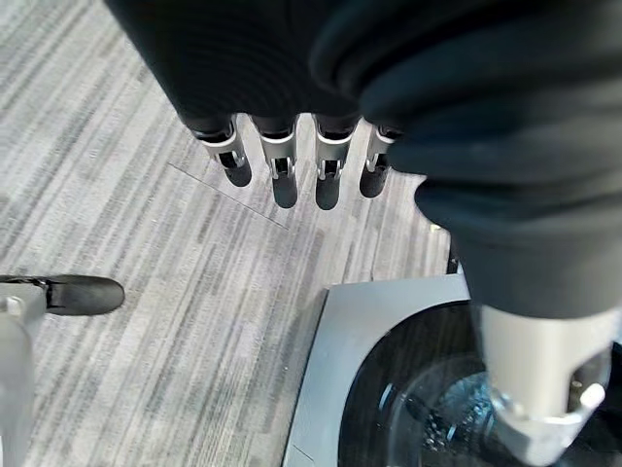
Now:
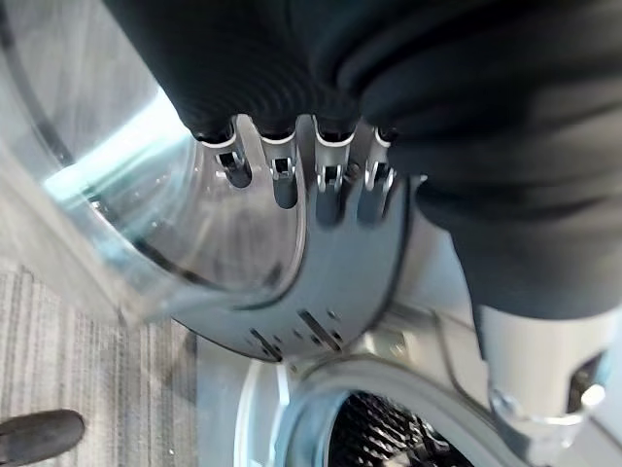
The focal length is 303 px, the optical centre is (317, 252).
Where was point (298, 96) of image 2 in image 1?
on the gripper
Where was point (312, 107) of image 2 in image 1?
on the gripper
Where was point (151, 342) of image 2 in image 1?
[298, 287]
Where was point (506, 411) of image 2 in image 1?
on the gripper
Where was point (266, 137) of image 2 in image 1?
on the gripper
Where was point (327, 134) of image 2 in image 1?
on the gripper
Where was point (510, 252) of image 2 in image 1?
on the gripper
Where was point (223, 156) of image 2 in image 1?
on the gripper
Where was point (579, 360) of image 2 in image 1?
on the gripper
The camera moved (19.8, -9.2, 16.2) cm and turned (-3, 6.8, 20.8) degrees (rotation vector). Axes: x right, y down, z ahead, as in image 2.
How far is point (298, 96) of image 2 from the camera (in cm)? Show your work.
Same point in image 1: it moves with the camera, so can't triangulate
Estimated depth ≈ 7.5 cm
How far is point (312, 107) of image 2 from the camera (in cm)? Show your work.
Same point in image 1: it moves with the camera, so can't triangulate
Estimated depth ≈ 7.9 cm
